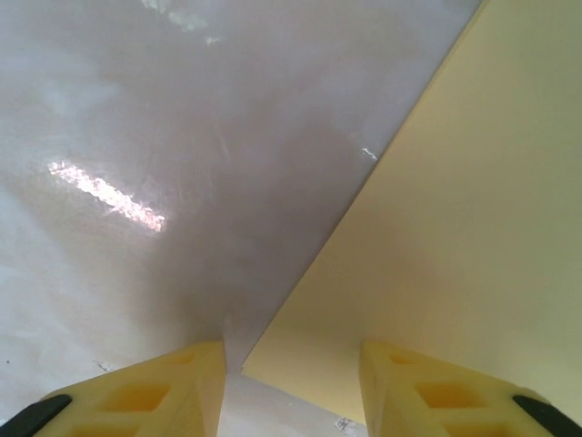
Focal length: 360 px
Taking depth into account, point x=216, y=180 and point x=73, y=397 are 4.8 centimeters apart.
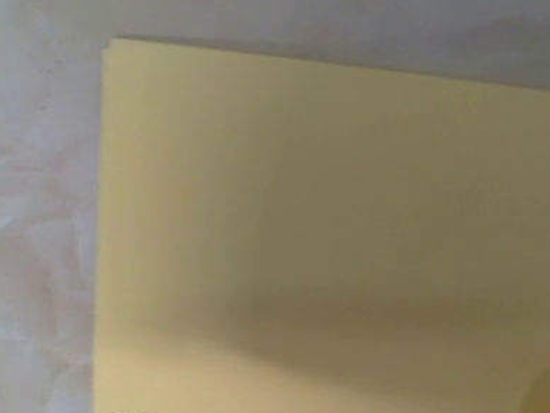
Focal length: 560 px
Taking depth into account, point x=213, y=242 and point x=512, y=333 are 5.7 centimeters apart.
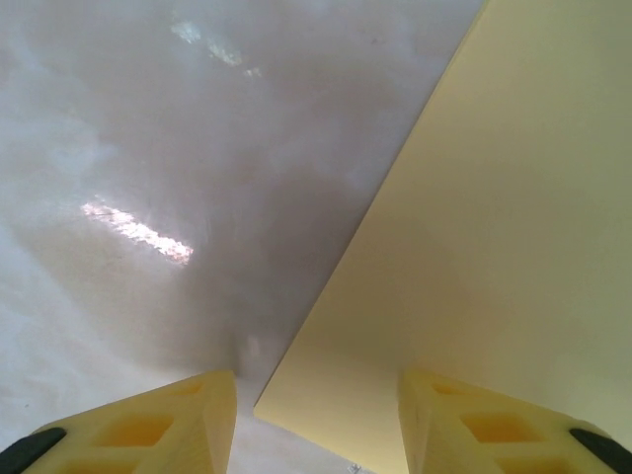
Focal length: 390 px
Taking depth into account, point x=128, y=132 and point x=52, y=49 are 2.0 centimeters apart.
